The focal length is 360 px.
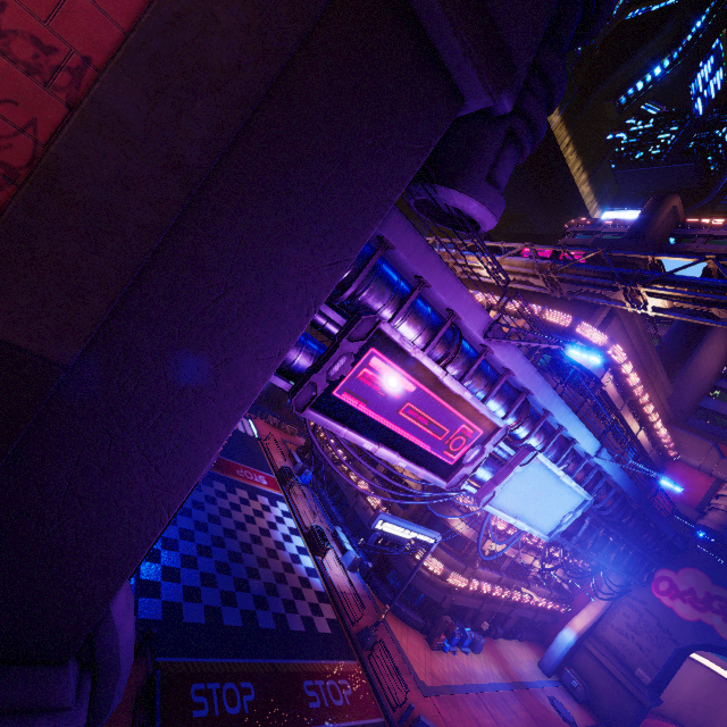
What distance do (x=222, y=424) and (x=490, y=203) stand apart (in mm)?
7796

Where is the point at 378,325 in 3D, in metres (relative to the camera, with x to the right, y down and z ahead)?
(0.36, -0.88, 8.45)

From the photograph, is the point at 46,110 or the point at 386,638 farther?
the point at 386,638

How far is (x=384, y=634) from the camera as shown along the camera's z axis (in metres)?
21.7

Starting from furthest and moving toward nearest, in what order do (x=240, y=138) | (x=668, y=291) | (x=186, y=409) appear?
1. (x=668, y=291)
2. (x=186, y=409)
3. (x=240, y=138)

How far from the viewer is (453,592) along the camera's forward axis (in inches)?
1006

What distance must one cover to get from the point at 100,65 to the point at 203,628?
18.3 metres

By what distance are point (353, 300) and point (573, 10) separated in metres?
8.25

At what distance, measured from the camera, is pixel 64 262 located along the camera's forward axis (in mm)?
4055

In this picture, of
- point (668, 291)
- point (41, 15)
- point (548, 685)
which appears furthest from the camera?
point (548, 685)

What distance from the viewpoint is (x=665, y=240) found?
55.3 metres

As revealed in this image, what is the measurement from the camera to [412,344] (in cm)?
910

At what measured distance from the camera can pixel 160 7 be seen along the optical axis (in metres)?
3.74

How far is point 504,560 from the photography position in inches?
1099

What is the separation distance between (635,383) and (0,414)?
106 feet

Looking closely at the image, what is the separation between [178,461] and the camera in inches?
261

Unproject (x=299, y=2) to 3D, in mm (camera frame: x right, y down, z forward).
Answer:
(-753, -4232, 4266)

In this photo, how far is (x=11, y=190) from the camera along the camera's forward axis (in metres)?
3.90

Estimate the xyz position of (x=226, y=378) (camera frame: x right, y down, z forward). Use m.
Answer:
(-2.46, 0.28, 6.54)

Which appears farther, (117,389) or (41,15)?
(117,389)

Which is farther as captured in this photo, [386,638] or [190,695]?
[386,638]

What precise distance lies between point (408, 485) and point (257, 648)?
48.8 ft

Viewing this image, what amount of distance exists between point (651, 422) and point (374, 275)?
32.7 meters
